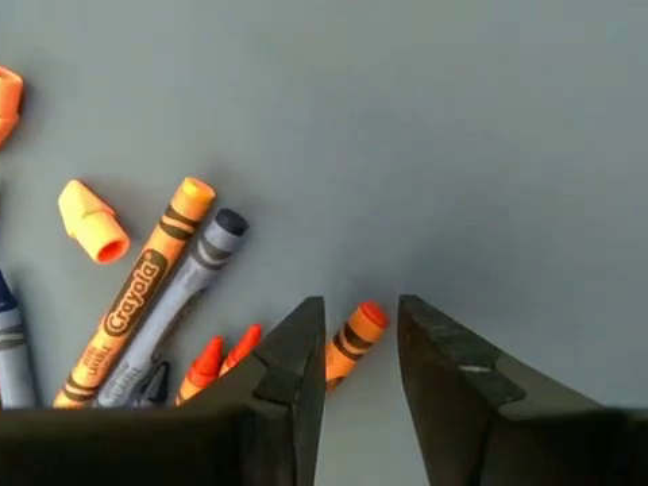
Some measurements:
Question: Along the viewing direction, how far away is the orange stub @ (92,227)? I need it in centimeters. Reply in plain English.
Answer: The orange stub @ (92,227) has a depth from the camera of 11.2 centimeters.

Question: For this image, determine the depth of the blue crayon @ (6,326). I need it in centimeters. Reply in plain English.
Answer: Along the camera's viewing axis, the blue crayon @ (6,326) is 12.7 centimeters out.

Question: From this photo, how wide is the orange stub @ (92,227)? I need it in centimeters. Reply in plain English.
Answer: The real-world width of the orange stub @ (92,227) is close to 1.1 centimeters.

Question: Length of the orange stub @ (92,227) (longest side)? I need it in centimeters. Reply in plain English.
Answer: The longest side of the orange stub @ (92,227) is approximately 2.3 centimeters.

